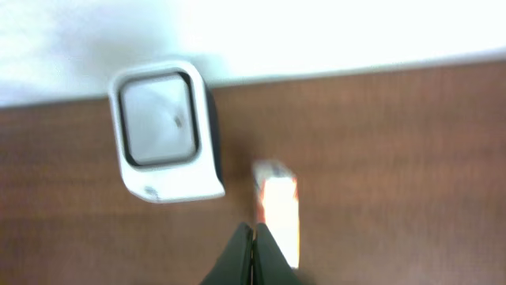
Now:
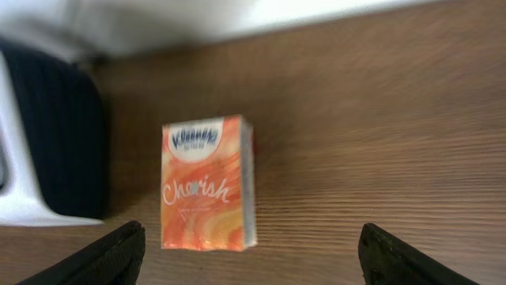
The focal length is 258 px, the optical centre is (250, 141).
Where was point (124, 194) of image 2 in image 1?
[231, 176]
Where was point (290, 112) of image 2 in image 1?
[340, 122]
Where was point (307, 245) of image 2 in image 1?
[358, 195]
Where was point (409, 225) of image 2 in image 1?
[411, 179]
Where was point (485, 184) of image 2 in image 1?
[443, 156]
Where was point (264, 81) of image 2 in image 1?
[322, 105]
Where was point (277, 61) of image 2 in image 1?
[329, 94]
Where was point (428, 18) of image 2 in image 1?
[408, 75]
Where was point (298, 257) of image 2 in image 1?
[354, 202]
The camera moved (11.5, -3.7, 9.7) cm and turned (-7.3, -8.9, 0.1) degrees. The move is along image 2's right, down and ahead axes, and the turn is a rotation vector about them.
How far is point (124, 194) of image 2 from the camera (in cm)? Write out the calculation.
Match in image 1: (231, 176)
Lens distortion: small
With the camera's turn undone = (231, 176) rotated by (7.3, 8.9, -0.1) degrees = (271, 143)
Shift in x = 271 - 124 = 147 px
Pixels from centre = 271 - 250 = 21 px
Depth = (focal length × move right - pixels from centre × move ahead) / shift = (258 × 11.5 - 21 × 9.7) / 147 = (2967 - 203.7) / 147 = 2763.3 / 147 = 18.8 cm
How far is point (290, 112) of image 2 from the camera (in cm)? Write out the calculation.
Match in image 1: (340, 122)
Lens distortion: small
With the camera's turn undone = (340, 122) rotated by (7.3, 8.9, -0.1) degrees = (390, 86)
Shift in x = 390 - 290 = 100 px
Pixels from centre = 390 - 250 = 140 px
Depth = (focal length × move right - pixels from centre × move ahead) / shift = (258 × 11.5 - 140 × 9.7) / 100 = (2967 - 1358) / 100 = 1609 / 100 = 16.1 cm
